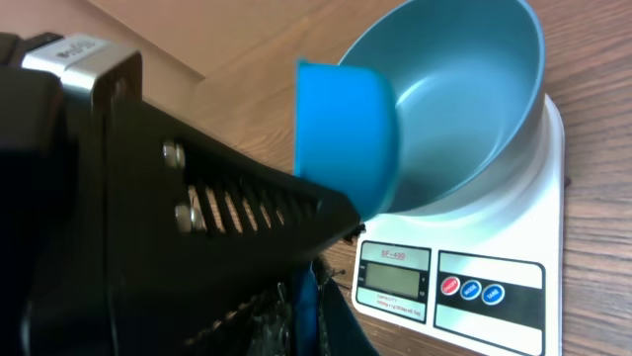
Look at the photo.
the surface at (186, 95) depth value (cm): 93.0
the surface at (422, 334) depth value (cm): 25.0
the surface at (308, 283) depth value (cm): 8.2
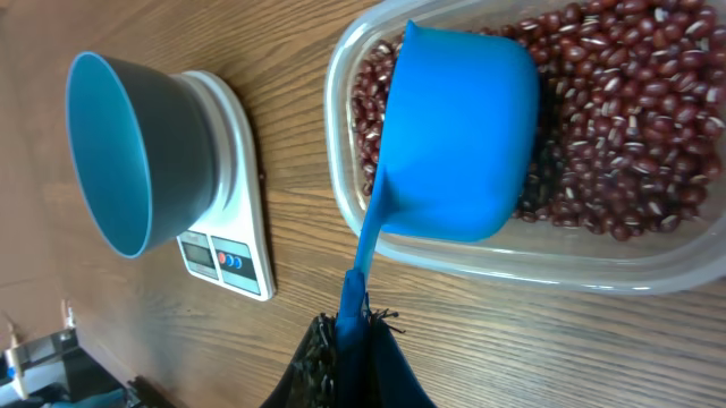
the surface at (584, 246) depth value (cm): 15.4
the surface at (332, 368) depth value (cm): 6.6
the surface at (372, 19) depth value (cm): 15.7
